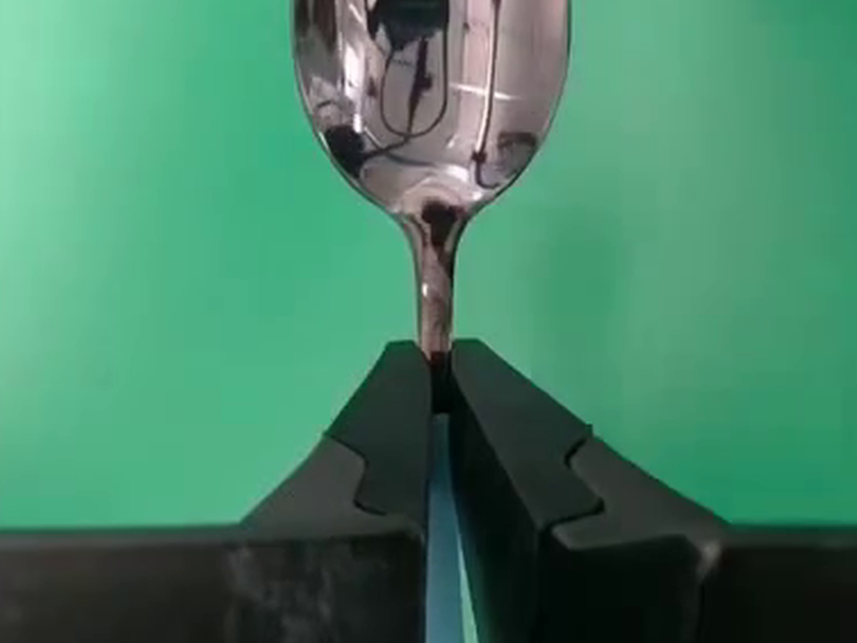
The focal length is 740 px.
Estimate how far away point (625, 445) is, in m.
0.170
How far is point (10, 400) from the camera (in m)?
0.238
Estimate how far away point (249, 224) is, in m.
0.223
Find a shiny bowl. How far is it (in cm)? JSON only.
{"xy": [429, 10], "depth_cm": 9.5}
